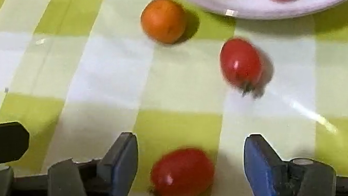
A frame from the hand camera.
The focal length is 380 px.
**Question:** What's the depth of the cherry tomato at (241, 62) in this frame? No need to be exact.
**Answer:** Around 23 cm

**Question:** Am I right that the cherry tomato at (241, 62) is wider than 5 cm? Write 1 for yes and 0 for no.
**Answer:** 0

